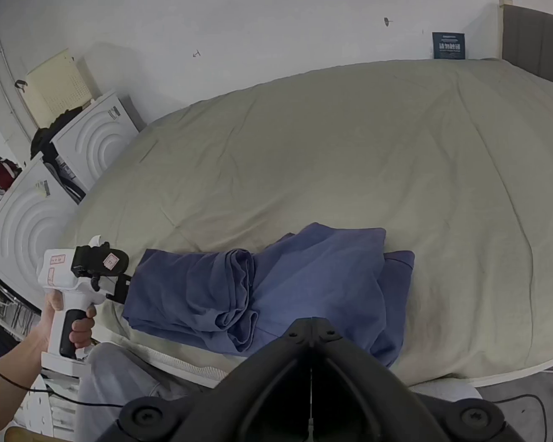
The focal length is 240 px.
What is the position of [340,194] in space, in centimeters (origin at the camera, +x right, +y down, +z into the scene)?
(10.0, -4.2, 36.5)

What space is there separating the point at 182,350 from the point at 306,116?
22.98 inches

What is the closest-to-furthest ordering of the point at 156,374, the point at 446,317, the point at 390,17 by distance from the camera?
the point at 446,317, the point at 156,374, the point at 390,17

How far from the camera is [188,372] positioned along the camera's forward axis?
0.311 metres

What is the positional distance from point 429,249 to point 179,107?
1.554 m

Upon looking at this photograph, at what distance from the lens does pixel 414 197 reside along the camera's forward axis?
31.0 centimetres

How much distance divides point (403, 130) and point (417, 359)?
16.71 inches

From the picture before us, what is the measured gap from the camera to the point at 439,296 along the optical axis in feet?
0.703

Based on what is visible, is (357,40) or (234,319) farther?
(357,40)

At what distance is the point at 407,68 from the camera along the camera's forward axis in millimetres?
667

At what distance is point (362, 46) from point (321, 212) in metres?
1.016

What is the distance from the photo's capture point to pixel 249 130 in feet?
2.079

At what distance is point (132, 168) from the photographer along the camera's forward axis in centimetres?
82.3

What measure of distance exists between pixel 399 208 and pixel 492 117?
385 mm

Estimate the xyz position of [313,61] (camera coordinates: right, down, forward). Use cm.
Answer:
(15.7, -78.8, 99.4)

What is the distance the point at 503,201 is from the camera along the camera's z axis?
24.3cm

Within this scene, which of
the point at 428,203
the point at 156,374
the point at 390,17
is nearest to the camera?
the point at 428,203

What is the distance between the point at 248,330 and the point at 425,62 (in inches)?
42.60

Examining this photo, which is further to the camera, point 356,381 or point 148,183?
point 148,183

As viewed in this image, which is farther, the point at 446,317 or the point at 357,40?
the point at 357,40

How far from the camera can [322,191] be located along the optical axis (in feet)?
1.253

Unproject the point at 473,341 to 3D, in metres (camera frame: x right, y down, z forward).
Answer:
(0.201, 0.130, 0.168)

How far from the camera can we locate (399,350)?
19.3 centimetres
